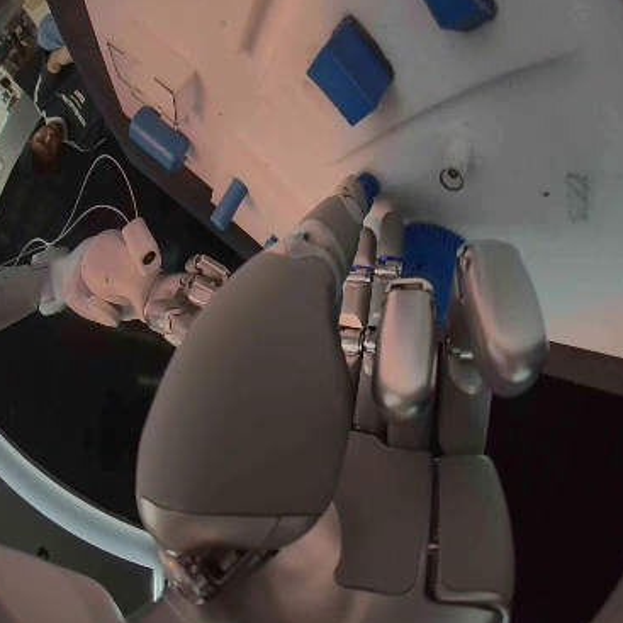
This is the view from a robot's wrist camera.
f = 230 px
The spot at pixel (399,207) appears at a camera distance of 12.4 centimetres.
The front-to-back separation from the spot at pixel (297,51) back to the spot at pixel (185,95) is 4.7 centimetres.
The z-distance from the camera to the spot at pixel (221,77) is 10.5 centimetres.
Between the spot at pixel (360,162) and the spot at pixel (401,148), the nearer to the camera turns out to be the spot at pixel (401,148).
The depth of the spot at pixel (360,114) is 6.1 centimetres.
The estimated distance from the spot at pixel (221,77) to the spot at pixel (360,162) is 9.5 centimetres.
